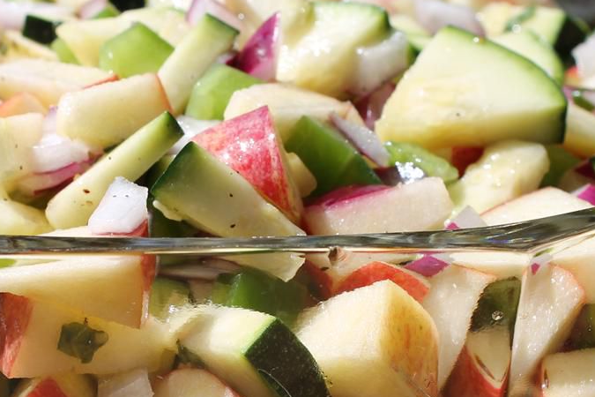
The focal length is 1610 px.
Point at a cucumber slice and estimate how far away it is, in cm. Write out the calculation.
Pixel: (472, 97)
Edges: (390, 97), (564, 97)
Size in pixels = 564 - 390 = 174 px
True size ~ 3.6 cm
Distance = focal length * true size / size in pixels = 1610 * 3.6 / 174 = 33.3 cm
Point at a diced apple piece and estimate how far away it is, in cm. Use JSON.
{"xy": [71, 341], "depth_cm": 25.3}
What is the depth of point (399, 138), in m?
0.33
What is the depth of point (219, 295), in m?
0.25
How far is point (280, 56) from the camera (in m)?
0.35
